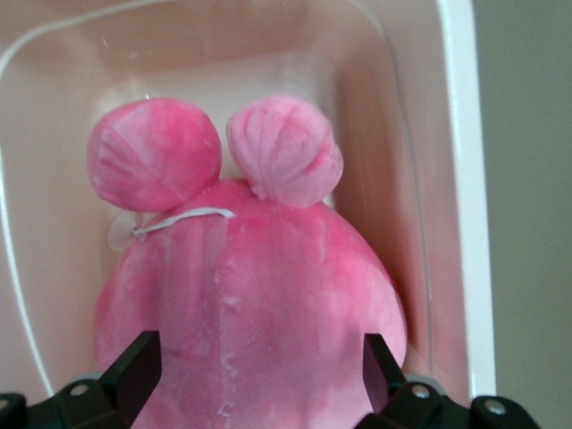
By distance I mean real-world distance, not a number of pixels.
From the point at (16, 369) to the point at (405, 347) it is 0.195 m.
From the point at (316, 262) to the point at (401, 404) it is 0.080 m.
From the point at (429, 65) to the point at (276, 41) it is 0.134 m.
